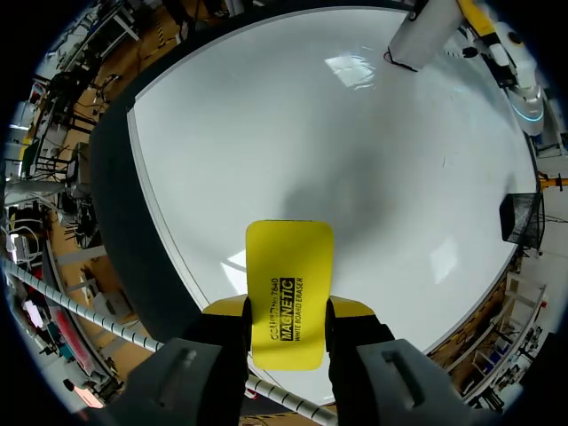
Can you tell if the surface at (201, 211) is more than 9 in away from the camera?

No

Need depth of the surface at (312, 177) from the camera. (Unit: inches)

Somewhere near 6.8 in.

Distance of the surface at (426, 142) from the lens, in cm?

Approximately 16.6 cm.

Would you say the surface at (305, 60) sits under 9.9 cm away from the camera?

No

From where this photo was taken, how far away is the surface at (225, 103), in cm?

I'd estimate 17.3 cm.

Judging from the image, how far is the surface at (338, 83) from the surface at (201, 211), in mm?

roughly 206 mm

